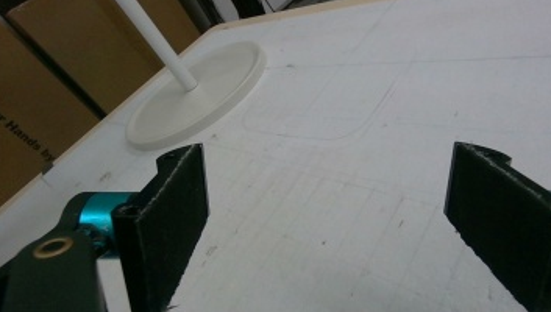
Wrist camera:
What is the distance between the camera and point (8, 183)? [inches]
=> The camera is 66.0 inches from point (8, 183).
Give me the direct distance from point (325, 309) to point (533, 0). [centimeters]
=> Around 28.3 centimeters, point to point.
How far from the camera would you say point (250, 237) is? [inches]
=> Around 8.9 inches.
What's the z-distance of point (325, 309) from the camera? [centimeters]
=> The depth is 16.7 centimeters.
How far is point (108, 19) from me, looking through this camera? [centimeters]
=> That's 177.6 centimeters.
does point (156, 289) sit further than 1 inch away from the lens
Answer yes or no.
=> Yes.
